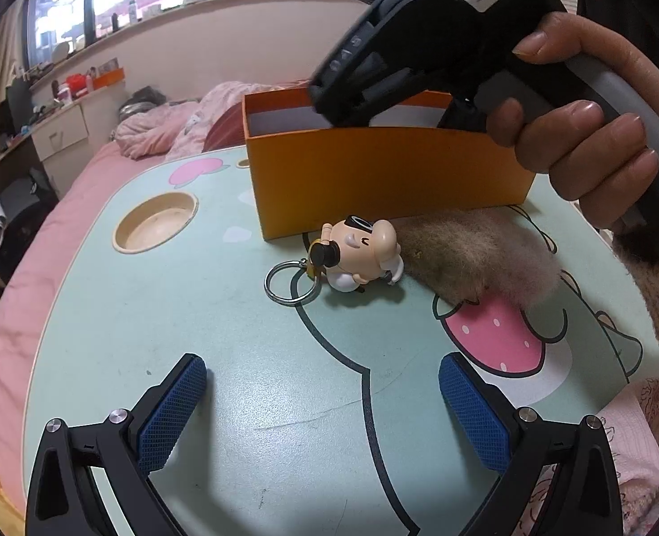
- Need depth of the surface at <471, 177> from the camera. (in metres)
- It's 0.17 metres away.
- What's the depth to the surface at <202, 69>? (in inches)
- I'd say 40 inches.
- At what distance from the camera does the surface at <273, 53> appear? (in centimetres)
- The depth is 100 centimetres.
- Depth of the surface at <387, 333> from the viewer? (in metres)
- Roughly 0.13 metres.
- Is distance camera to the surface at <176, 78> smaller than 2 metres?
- yes
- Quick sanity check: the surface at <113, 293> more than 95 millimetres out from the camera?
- yes
